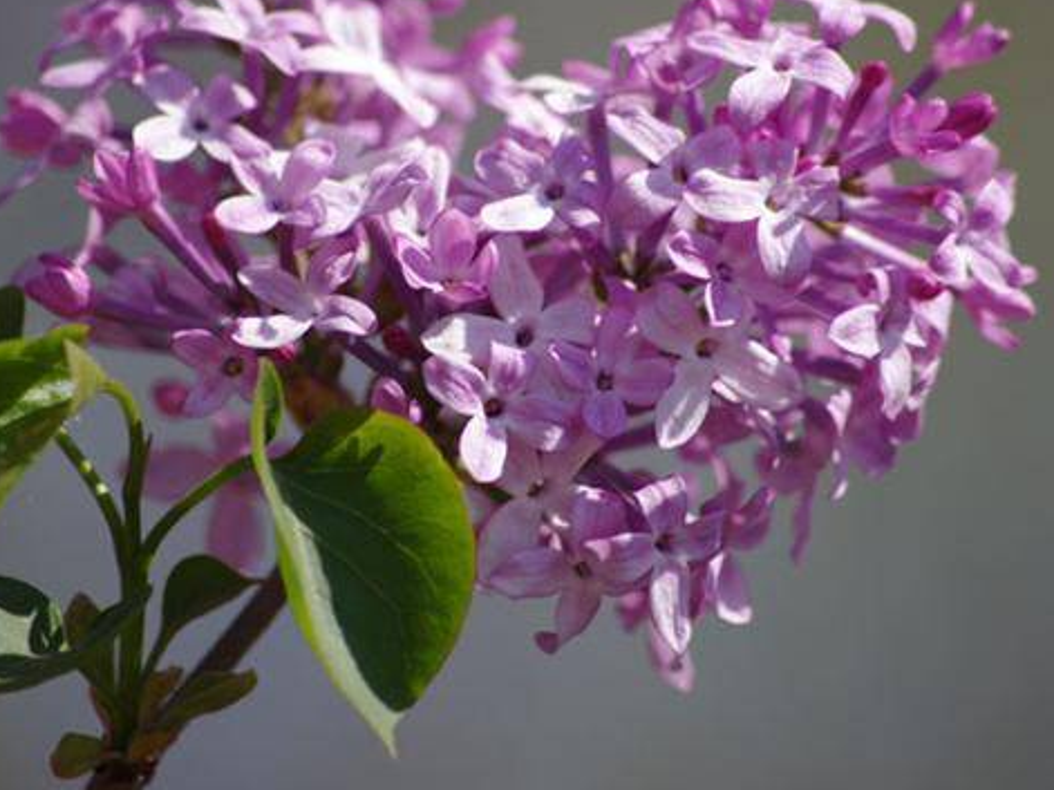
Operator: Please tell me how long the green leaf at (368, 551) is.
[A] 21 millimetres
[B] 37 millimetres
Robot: B
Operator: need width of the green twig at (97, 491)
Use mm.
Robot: 2 millimetres
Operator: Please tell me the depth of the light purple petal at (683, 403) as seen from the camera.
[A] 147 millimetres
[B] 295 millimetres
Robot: B
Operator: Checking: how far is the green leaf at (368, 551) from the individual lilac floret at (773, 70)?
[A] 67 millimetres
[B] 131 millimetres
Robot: A
